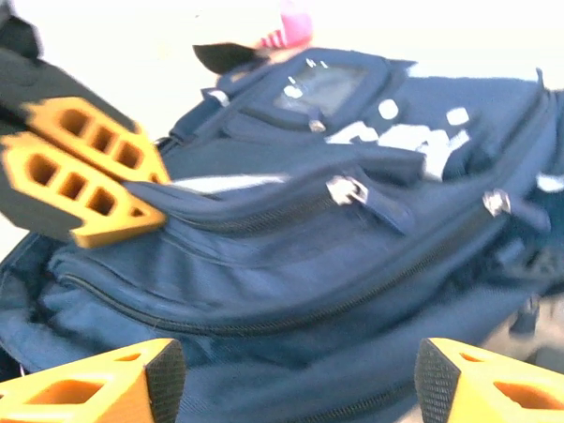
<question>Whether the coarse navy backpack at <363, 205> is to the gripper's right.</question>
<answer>yes</answer>
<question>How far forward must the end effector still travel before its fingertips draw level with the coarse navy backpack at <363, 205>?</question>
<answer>0.075 metres</answer>
